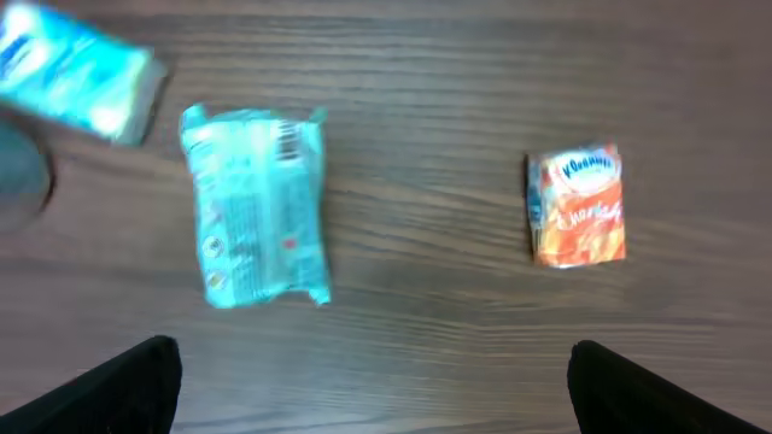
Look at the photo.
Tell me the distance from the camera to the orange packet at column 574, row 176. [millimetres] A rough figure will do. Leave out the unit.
240
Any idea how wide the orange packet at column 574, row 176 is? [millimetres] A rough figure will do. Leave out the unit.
57
